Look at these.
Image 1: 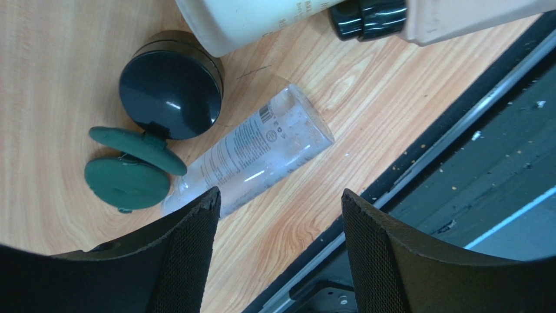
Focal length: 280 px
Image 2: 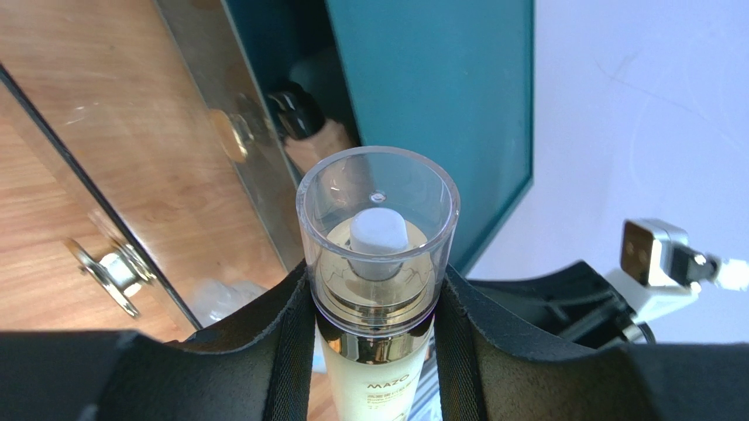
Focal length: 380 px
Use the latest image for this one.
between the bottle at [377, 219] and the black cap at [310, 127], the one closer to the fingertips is the bottle.
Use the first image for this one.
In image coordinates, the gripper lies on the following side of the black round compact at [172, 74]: right.
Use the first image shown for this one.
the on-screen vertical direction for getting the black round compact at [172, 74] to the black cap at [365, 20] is up
